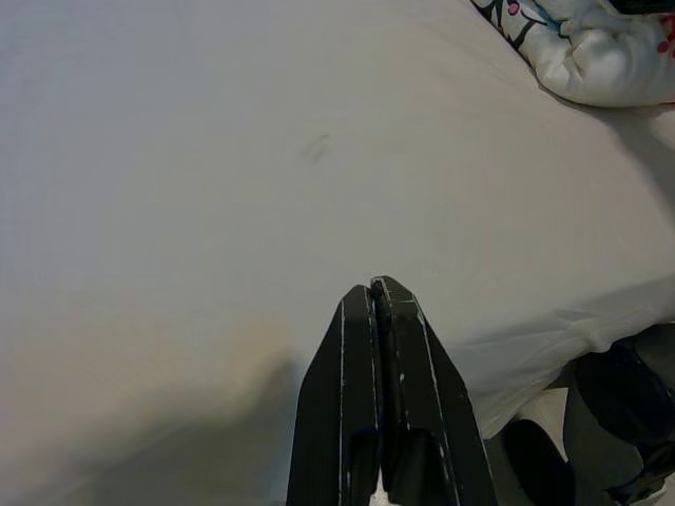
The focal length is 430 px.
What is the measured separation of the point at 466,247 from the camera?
0.257 metres

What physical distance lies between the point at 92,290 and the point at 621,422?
39.8cm

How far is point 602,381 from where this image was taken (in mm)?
362

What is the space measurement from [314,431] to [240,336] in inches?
4.76

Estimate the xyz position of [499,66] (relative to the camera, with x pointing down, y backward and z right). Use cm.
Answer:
(-15.7, -36.2, 13.1)

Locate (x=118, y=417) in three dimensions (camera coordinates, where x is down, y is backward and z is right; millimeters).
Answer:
(60, -157, -82)

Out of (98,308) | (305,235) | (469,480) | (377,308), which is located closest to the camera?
(469,480)

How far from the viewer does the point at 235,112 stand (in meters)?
0.281

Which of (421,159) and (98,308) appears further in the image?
(421,159)

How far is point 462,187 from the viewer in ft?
0.918

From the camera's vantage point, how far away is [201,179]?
0.776 ft

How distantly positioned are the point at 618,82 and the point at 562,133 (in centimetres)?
6.1

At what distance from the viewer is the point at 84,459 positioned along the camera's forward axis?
150 millimetres

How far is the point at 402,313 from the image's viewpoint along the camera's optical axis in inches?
3.29

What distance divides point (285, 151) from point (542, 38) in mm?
248

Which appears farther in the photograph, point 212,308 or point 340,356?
point 212,308

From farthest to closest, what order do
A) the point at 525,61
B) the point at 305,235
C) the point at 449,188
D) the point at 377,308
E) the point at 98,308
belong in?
the point at 525,61, the point at 449,188, the point at 305,235, the point at 98,308, the point at 377,308

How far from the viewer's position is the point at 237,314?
0.188 meters

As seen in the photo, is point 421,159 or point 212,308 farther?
point 421,159

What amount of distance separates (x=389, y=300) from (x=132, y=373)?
12.4 centimetres

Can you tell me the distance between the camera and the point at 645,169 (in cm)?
32.9

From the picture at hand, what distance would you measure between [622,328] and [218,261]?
0.867ft

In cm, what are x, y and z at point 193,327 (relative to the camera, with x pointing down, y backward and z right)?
(3.1, -18.0, -6.3)
